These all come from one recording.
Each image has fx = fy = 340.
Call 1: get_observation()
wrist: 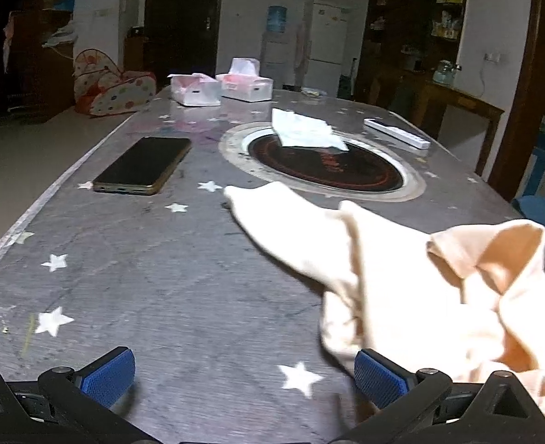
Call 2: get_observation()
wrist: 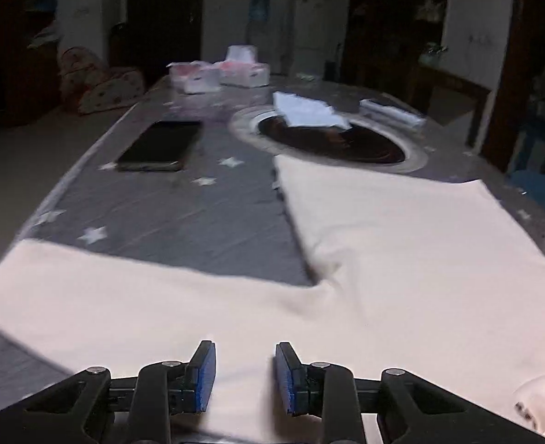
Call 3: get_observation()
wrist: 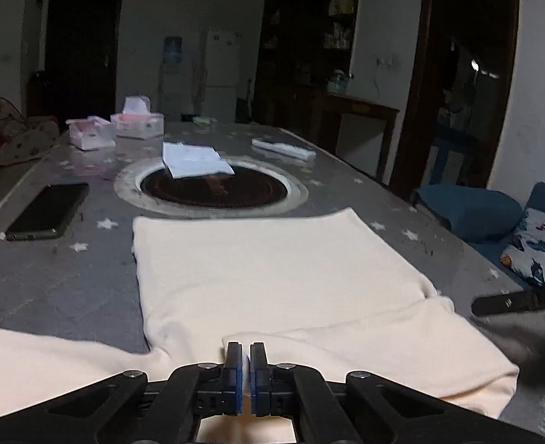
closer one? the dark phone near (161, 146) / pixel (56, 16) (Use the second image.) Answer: The nearer one is the dark phone near (161, 146).
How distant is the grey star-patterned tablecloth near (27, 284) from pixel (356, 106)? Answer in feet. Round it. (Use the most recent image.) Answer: About 8 feet.
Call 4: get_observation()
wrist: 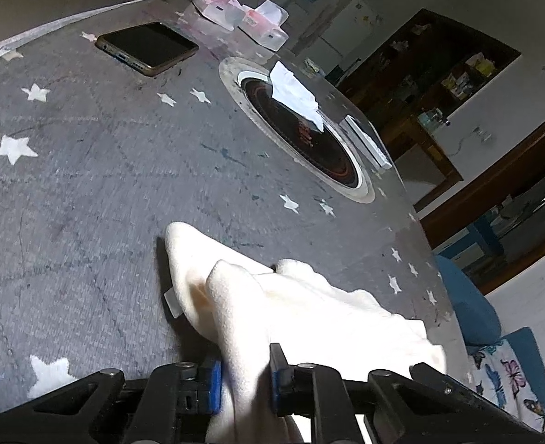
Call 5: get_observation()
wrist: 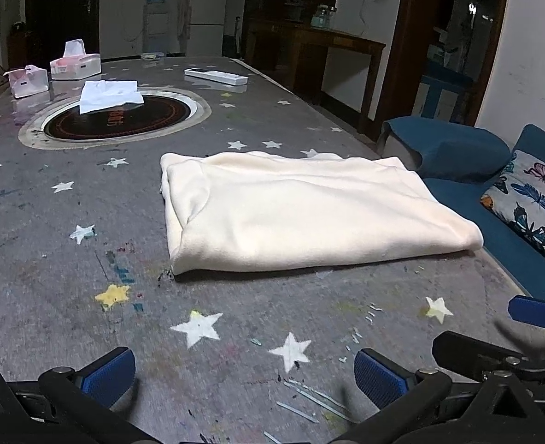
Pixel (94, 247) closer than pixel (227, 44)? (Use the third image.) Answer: yes
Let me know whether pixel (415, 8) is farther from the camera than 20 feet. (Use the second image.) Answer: no
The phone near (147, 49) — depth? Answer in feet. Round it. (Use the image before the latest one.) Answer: Depth: 1 foot.
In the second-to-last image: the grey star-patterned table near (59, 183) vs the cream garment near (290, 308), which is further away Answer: My answer is the cream garment.
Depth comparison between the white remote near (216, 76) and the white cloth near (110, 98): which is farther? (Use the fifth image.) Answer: The white remote sits farther back.
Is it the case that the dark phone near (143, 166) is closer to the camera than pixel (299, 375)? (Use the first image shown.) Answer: no
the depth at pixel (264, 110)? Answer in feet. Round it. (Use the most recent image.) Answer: Pixel (264, 110) sits about 2 feet away.
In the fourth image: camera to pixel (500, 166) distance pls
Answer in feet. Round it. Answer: Close to 7 feet.
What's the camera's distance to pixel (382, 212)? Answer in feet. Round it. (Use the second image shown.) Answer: It's 1 foot away.
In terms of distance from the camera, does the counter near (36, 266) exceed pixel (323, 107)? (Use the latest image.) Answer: no
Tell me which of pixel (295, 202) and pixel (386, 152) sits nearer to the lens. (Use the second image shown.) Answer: Looks like pixel (295, 202).
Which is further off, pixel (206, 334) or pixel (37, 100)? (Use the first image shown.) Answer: Pixel (37, 100) is deeper.
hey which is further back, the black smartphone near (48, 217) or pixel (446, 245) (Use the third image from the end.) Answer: It's pixel (446, 245).
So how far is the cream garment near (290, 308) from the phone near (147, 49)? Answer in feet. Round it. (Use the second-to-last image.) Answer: approx 1 foot
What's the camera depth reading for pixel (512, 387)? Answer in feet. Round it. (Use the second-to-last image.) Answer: Pixel (512, 387) sits about 4 feet away.
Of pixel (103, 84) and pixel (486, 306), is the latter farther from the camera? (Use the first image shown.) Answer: no
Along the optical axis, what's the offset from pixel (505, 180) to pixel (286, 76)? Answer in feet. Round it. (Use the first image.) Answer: By about 8 feet.
